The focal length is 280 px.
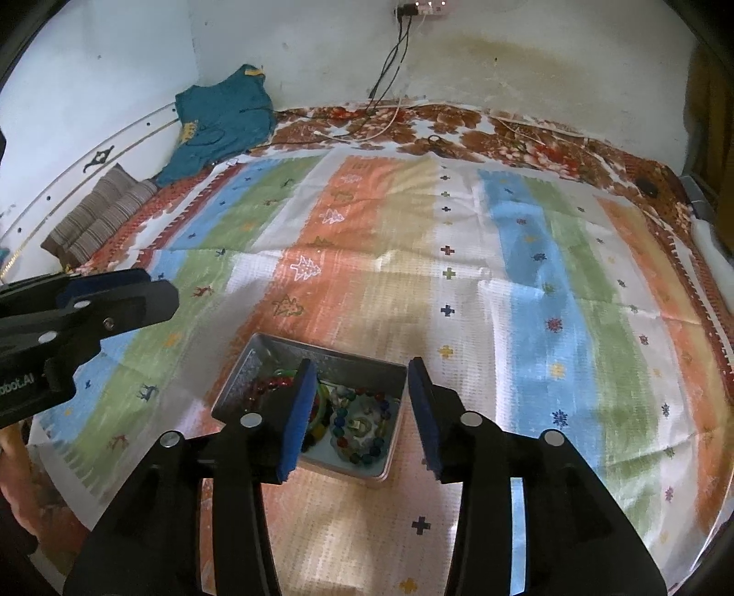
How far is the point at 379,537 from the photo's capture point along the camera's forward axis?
0.162 meters

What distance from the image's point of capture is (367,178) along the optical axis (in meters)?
0.539

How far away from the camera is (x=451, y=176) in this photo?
53.0 centimetres

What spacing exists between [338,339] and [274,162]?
1.868ft

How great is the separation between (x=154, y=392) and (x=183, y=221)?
413 mm

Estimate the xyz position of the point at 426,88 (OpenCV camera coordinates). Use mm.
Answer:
(204, -720, 748)

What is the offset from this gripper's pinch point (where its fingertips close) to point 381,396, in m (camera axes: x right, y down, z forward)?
(0.012, 0.052, 0.118)

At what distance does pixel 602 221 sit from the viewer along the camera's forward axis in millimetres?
443

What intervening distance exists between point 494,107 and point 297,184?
73.6cm

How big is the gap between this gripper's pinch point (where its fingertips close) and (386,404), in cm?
12.9

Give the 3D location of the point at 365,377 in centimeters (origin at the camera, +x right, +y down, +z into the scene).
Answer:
(-0.1, 6.7, 23.5)

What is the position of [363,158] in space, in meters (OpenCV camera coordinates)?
(-0.008, -0.335, 0.611)

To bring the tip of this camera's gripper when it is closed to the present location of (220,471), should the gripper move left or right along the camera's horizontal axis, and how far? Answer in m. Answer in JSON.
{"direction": "left", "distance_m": 0.036}

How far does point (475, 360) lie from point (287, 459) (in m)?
0.242

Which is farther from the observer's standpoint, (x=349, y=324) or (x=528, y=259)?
(x=528, y=259)

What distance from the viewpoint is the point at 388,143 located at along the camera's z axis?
679 mm

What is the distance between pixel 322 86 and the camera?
820 mm

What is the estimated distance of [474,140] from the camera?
2.194 feet

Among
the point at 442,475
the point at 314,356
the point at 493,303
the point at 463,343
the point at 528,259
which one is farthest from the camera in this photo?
the point at 528,259

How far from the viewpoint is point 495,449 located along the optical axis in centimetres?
6.2

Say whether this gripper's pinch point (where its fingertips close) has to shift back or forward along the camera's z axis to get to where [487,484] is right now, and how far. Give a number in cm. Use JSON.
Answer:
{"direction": "back", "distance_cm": 7.9}

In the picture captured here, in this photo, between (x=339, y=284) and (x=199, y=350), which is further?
(x=339, y=284)

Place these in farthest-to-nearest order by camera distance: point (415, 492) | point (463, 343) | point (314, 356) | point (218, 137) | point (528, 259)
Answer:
point (218, 137) > point (528, 259) > point (463, 343) > point (314, 356) > point (415, 492)

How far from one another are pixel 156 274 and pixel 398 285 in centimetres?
41.2

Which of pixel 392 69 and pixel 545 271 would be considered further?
pixel 392 69

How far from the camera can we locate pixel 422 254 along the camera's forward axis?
0.381 metres

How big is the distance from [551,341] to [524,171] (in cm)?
51.4
